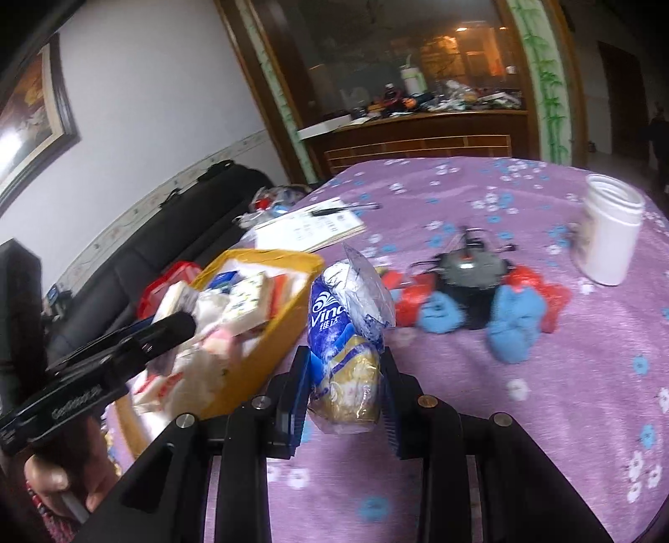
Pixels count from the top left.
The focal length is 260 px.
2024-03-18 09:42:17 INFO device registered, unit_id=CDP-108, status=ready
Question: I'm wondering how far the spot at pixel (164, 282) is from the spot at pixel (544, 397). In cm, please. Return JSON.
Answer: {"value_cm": 91.3}

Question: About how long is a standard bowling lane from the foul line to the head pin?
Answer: It is 60 feet, or about 18.3 metres, from the foul line to the head pin.

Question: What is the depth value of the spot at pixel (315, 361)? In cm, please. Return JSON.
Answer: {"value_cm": 10.7}

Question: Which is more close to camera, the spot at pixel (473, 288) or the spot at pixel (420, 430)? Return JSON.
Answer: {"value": "spot at pixel (420, 430)"}

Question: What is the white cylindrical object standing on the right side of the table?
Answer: It is a white plastic jar or bottle with a lid.

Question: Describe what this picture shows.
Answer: A black gripper holds a blue and clear plastic package above a table with a purple flowered cloth, with a yellow basket of items, a notebook and pen, a white container and a dark object with red and blue parts nearby.

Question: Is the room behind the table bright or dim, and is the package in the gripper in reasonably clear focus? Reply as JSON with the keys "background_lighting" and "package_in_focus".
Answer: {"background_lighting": "dim", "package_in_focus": true}

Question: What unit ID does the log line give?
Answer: The unit ID in the log line is CDP-108.

